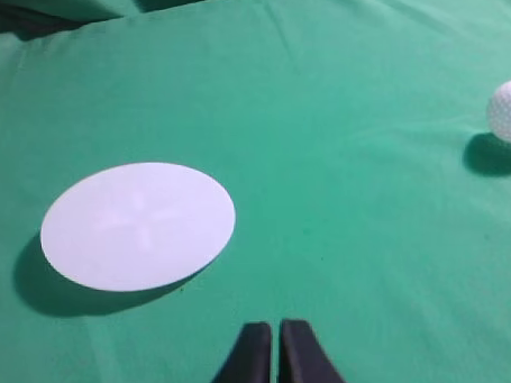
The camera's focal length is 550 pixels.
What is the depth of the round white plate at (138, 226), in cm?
34.7
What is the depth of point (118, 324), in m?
0.297
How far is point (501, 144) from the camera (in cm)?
36.7
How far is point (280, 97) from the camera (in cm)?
46.4
